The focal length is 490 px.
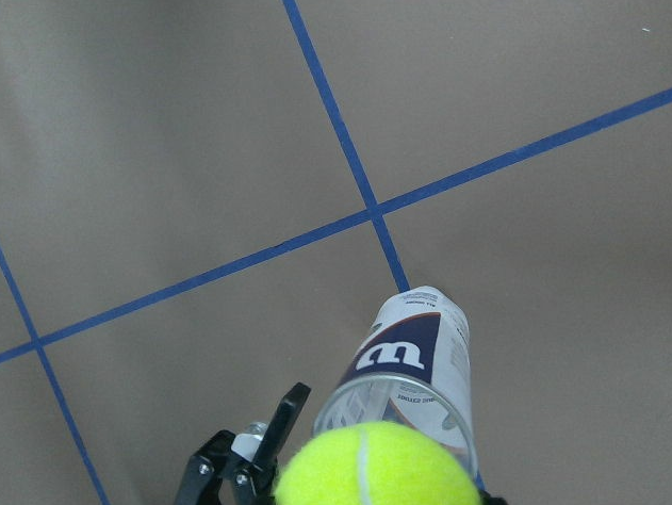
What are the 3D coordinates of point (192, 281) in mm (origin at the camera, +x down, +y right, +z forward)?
(28, -139, 475)

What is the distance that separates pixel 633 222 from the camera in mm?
372

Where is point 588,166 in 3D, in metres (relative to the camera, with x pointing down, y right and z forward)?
(-0.065, 0.192, 0.374)

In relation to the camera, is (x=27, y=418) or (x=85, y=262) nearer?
(x=85, y=262)

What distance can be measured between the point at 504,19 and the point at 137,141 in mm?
338

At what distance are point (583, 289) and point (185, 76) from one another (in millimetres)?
385

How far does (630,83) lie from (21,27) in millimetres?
547

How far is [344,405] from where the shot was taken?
0.232 meters

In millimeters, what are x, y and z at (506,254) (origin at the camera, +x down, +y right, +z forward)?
(1, 138, 399)

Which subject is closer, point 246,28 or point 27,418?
point 246,28

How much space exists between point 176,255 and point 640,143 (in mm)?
405

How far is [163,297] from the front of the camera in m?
0.486

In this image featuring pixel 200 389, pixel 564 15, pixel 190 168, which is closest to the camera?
pixel 564 15

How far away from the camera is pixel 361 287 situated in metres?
0.433

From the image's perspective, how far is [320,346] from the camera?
0.452 metres

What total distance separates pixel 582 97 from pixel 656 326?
185 millimetres

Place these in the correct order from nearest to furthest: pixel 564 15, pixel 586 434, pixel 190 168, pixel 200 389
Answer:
pixel 564 15 < pixel 586 434 < pixel 190 168 < pixel 200 389

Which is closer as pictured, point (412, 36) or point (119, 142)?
point (412, 36)

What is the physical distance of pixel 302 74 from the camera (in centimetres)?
41.7

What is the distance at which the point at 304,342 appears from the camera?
45.5 centimetres

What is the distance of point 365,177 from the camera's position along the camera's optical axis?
0.418 meters

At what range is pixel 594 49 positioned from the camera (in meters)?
0.362

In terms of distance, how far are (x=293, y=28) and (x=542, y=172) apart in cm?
23.6
